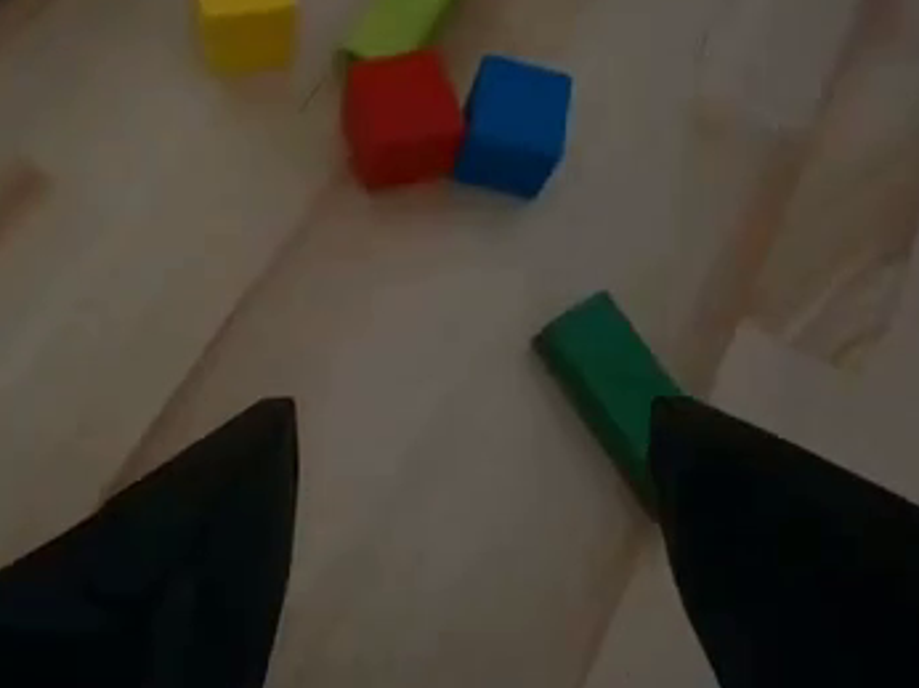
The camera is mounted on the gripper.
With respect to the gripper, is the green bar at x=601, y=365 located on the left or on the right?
Right, judging by the image.
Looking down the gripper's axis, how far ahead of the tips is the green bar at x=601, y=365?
133 millimetres forward.
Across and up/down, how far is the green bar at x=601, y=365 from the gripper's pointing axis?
It's 48 millimetres right and 52 millimetres down.
